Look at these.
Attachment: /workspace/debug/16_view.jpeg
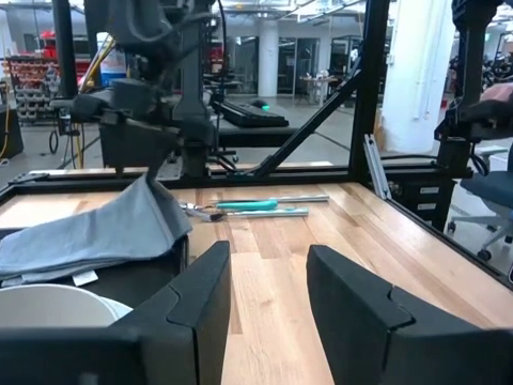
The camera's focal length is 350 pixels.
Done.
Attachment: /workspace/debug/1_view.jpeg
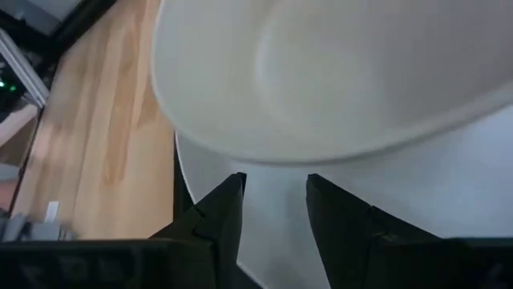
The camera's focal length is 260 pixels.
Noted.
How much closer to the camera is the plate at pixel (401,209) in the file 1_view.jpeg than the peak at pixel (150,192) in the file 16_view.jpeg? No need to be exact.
15 inches
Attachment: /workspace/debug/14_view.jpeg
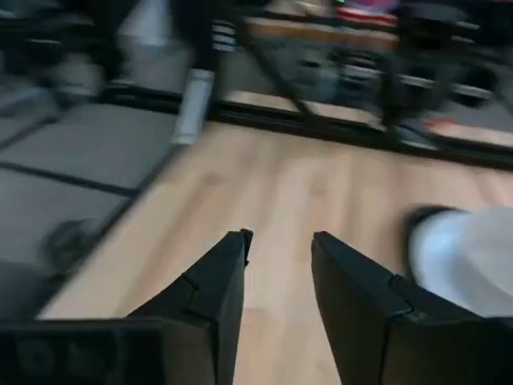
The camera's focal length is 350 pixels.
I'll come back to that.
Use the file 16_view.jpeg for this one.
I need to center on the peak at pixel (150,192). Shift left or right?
left
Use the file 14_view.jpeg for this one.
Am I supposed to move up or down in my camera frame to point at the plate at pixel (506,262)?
down
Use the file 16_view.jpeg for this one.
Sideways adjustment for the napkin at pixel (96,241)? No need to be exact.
left by 8 inches
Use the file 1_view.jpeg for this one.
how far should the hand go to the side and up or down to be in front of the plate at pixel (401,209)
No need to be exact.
right by 2 inches and down by 0 inches
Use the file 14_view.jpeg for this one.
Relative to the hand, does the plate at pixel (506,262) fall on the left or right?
right
